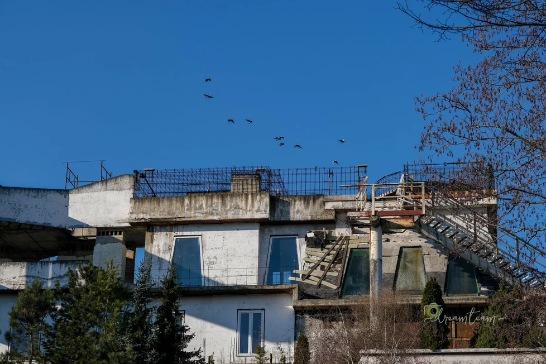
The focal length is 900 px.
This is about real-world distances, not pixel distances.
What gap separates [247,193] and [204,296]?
4774 mm

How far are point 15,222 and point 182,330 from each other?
1295 centimetres

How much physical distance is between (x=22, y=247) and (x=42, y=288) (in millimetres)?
10766

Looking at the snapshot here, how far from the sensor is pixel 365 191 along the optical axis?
109 feet

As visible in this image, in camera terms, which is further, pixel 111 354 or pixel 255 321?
pixel 255 321

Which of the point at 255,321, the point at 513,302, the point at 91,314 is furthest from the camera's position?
the point at 255,321

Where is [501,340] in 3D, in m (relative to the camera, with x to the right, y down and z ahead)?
(6.40, 4.45, 25.10)

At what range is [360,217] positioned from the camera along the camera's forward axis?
31375mm

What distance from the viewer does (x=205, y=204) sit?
3582 cm

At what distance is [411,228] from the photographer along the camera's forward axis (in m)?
31.5

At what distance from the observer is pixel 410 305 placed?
29.4 m

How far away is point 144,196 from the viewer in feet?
120

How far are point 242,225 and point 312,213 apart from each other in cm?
285

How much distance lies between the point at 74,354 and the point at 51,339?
113 centimetres

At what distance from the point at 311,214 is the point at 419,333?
9.59 metres

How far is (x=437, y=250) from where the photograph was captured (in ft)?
108

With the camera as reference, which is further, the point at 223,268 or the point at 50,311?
the point at 223,268

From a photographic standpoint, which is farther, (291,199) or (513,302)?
(291,199)

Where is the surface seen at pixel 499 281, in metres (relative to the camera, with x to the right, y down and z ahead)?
(7.72, 3.38, 30.56)

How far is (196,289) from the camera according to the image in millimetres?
32944

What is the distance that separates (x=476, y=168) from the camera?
18.5 m

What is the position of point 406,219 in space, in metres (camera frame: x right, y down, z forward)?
(4.67, 1.30, 31.31)

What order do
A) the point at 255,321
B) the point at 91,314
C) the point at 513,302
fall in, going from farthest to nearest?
the point at 255,321 > the point at 91,314 > the point at 513,302
